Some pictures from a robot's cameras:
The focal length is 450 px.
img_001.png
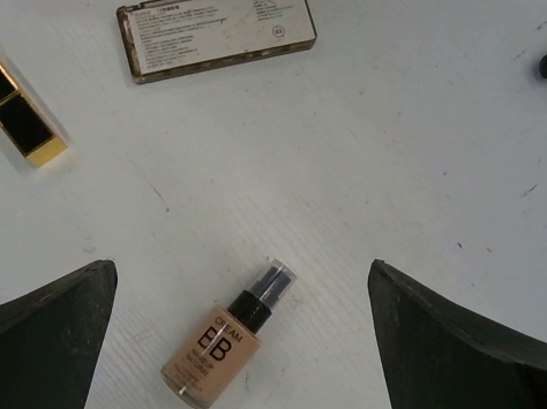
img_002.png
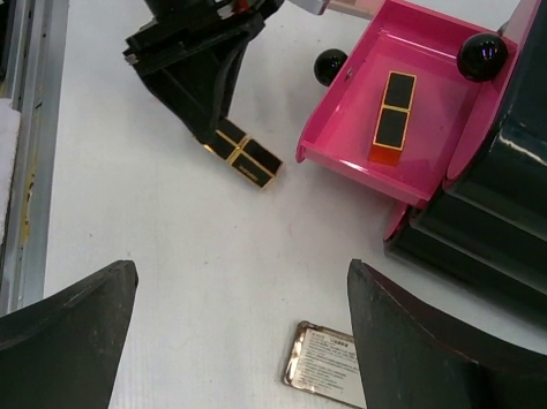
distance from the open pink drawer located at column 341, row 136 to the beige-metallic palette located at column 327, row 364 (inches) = 7.1
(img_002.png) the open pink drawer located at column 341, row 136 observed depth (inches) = 14.2
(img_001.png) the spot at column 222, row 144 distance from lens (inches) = 12.0
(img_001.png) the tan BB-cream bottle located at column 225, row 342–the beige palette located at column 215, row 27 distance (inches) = 8.1
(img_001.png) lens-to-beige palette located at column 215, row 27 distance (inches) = 12.1
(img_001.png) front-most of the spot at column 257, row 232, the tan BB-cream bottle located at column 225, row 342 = tan BB-cream bottle located at column 225, row 342
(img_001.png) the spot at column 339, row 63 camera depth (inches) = 12.9
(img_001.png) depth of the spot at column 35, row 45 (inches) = 11.8
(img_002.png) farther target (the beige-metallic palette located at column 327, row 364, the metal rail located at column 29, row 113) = metal rail
